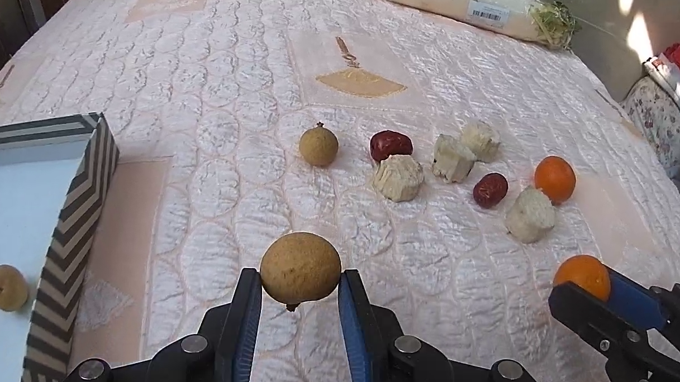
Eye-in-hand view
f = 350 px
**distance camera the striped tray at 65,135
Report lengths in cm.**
The depth is 18.3 cm.

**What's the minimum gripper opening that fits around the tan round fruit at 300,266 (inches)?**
Close to 1.1 in.

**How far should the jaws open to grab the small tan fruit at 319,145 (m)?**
0.023 m, roughly.

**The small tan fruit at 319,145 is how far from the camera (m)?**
About 0.198 m from the camera.

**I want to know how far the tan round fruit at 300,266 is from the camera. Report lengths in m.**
0.110 m.

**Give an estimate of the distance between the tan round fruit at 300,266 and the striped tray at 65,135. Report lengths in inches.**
Close to 7.0 in.

